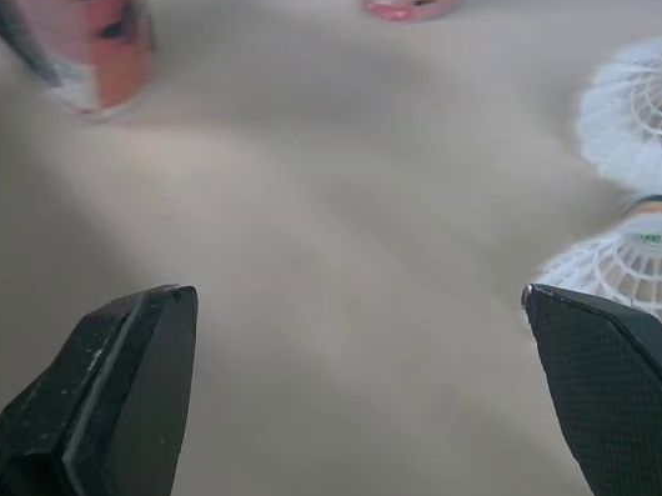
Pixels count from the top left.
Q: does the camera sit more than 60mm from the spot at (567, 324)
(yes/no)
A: yes
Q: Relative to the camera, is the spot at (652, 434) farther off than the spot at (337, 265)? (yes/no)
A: no
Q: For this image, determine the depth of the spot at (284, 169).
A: 220mm
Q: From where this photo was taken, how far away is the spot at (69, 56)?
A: 232mm
